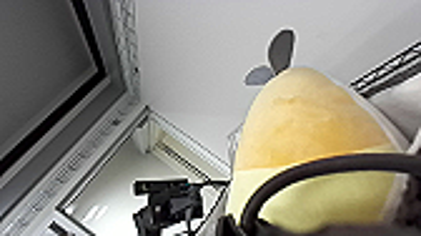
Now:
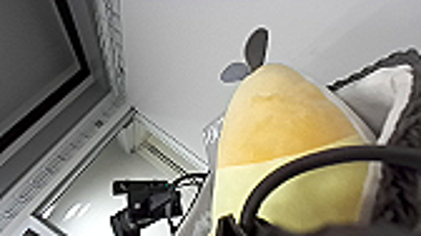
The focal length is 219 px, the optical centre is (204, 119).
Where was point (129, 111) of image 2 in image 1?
[143, 111]
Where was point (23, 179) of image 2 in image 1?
[48, 175]
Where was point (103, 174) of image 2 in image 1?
[121, 173]
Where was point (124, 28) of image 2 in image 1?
[138, 28]
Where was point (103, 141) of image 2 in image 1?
[119, 141]
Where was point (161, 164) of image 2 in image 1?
[176, 164]
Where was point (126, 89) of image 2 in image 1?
[141, 88]
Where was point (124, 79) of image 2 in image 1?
[139, 78]
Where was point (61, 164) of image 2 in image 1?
[81, 161]
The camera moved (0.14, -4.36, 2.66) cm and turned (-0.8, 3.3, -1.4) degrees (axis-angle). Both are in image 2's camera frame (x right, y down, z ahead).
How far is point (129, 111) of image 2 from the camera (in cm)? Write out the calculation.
Same point in image 1: (143, 111)
Lens distortion: small
Corrected for the turn = (143, 111) rotated by (0.8, -3.3, 1.4) degrees = (129, 106)
Shift in y = 106 − 111 = -5 px, too small to triangulate
Estimated depth ≈ 156.7 cm
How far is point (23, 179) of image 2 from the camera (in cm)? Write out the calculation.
Same point in image 1: (48, 175)
Lens distortion: small
Corrected for the turn = (48, 175) rotated by (0.8, -3.3, 1.4) degrees = (27, 170)
Shift in y = 170 − 179 = -9 px, too small to triangulate
Estimated depth ≈ 125.7 cm
